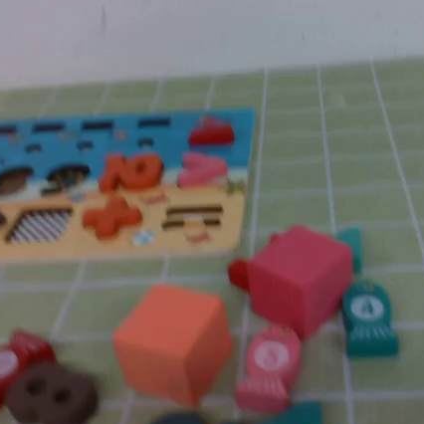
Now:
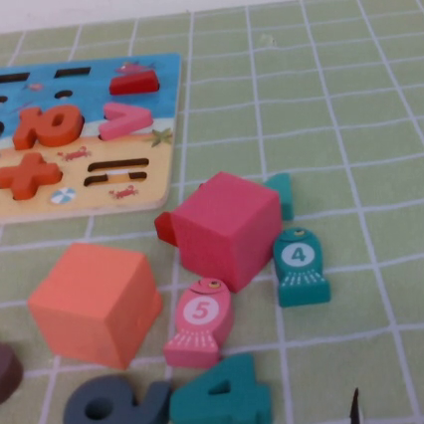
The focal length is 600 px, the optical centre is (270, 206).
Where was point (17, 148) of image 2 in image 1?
[101, 191]
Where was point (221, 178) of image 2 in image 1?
[297, 231]
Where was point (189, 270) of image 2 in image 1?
[259, 315]
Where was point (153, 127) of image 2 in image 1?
[228, 177]
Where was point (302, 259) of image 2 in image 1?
[371, 312]
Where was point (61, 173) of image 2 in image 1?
[141, 216]
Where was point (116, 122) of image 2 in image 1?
[194, 172]
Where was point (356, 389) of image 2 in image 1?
out of view
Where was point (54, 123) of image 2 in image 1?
[137, 170]
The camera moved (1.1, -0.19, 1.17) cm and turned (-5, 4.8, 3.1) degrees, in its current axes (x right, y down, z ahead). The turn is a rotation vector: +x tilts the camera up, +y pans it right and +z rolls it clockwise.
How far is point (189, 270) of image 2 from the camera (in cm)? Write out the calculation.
Same point in image 1: (259, 315)
Lens distortion: small
With the camera's turn undone = (259, 315) rotated by (5, -4.8, -3.1) degrees = (213, 264)
Shift in x = 213 - 189 = 24 px
Pixels from centre = 213 - 270 = -57 px
Depth = (focal length * move right - pixels from centre * move ahead) / shift = (600 * 1.1 - (-57) * 1.17) / 24 = (660 - (-66.69)) / 24 = 726.69 / 24 = 30.3 cm
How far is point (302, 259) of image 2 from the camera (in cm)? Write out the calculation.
Same point in image 1: (371, 312)
Lens distortion: small
With the camera's turn undone = (371, 312) rotated by (5, -4.8, -3.1) degrees = (323, 254)
Shift in x = 323 - 302 = 21 px
Pixels from centre = 323 - 270 = 53 px
Depth = (focal length * move right - pixels from centre * move ahead) / shift = (600 * 1.1 - 53 * 1.17) / 21 = (660 - 62.01) / 21 = 597.99 / 21 = 28.5 cm
